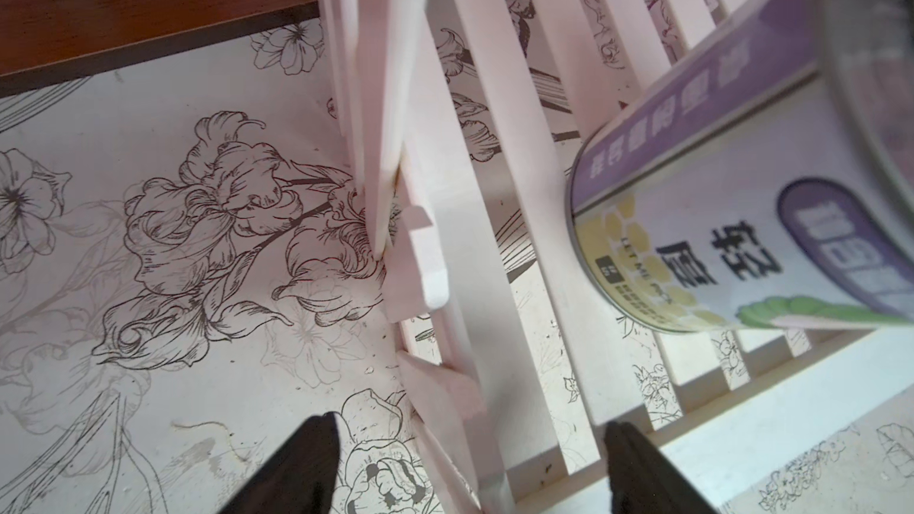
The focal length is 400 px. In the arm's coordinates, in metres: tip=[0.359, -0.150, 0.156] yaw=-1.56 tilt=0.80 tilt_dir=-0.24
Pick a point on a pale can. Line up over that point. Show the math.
Pale can: at (784, 175)
Spot straight below the gripper: (413, 385)
Error right in the picture ≈ 0.039 m
Error up in the picture ≈ 0.046 m
Picture right, in the arm's axes = (cos(yaw), sin(yaw)) = (cos(-1.56), sin(-1.56)) = (0.011, -1.000)
Picture up, in the arm's axes = (-sin(yaw), cos(yaw)) = (1.000, 0.011)
Move = error right × picture right + error up × picture up = 0.039 × (0.011, -1.000) + 0.046 × (1.000, 0.011) = (0.046, -0.038) m
Goal = tip + move = (0.359, -0.150) + (0.046, -0.038) = (0.405, -0.188) m
Length of the move = √(0.046² + (-0.038)²) = 0.060 m
Lined up to begin with (within 0.02 m)? 0.060 ≥ 0.02, so no
